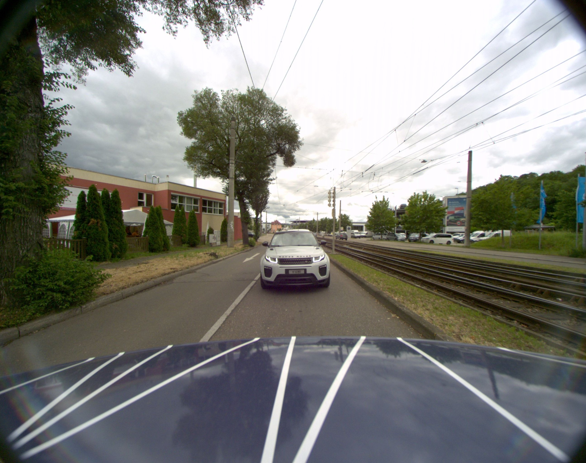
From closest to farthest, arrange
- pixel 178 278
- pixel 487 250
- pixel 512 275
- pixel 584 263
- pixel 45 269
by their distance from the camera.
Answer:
1. pixel 45 269
2. pixel 178 278
3. pixel 512 275
4. pixel 584 263
5. pixel 487 250

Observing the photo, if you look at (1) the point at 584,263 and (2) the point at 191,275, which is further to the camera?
(1) the point at 584,263

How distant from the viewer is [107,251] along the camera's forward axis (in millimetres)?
9788

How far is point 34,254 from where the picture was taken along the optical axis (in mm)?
3786

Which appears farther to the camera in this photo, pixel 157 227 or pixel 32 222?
pixel 157 227

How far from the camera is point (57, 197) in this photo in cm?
397

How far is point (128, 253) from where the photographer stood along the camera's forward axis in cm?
1142

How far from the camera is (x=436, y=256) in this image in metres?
14.2

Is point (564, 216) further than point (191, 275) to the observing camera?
Yes

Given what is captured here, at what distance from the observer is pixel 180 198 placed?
24.8 m

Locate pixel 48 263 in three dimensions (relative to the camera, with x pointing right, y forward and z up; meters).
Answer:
(-4.90, 4.10, -0.58)

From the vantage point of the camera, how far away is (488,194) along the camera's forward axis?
23287 millimetres

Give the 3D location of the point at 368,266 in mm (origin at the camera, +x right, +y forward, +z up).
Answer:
(3727, 10321, -1660)

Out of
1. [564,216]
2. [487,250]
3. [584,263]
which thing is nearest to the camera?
[584,263]

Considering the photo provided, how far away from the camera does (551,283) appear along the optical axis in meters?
6.95

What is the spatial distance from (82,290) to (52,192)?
6.49ft

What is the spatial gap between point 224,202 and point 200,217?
4576 mm

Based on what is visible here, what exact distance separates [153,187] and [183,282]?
868 inches

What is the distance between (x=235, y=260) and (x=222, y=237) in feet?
46.8

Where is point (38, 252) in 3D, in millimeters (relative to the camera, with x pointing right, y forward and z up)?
(-4835, 3895, -351)

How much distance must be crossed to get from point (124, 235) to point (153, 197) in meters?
16.2

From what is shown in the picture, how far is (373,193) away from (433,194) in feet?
59.6

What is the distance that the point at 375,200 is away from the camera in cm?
4565
